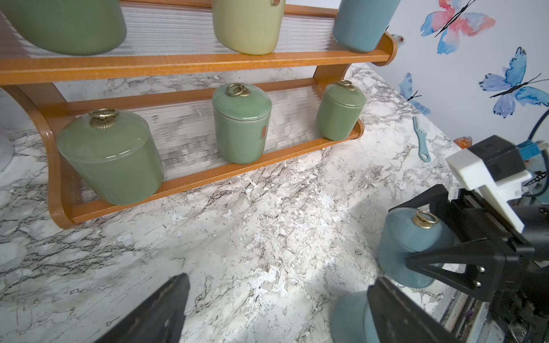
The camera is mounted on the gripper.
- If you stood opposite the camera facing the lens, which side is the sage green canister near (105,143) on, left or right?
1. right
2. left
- 1
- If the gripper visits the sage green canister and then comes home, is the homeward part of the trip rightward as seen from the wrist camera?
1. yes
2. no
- 1
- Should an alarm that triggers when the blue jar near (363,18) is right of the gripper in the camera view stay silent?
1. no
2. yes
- 1
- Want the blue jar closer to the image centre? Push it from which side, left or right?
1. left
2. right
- 2
